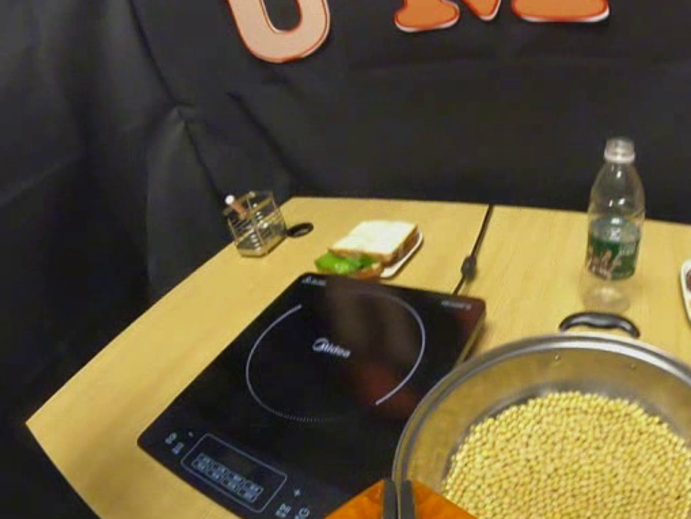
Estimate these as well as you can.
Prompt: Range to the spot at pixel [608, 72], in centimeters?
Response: 53.0 cm from the camera.

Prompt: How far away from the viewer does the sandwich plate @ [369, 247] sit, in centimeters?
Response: That's 59.6 cm.

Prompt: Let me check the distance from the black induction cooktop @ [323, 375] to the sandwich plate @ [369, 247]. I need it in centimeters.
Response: Best guess: 25.4 cm.

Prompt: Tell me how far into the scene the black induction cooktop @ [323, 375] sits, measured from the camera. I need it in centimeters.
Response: Approximately 39.3 cm.

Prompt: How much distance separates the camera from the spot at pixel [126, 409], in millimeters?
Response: It's about 460 mm away.

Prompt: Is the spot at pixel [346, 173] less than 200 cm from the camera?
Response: yep

